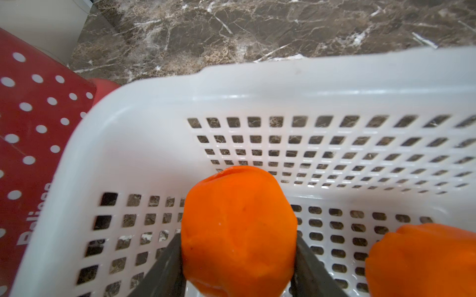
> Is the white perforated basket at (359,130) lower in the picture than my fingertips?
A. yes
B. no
B.
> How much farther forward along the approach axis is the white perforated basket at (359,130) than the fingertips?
6 mm.
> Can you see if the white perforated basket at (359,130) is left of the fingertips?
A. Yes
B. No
B.
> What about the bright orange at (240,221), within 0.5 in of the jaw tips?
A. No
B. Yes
A.
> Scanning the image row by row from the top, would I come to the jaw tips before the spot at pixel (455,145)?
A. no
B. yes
A.
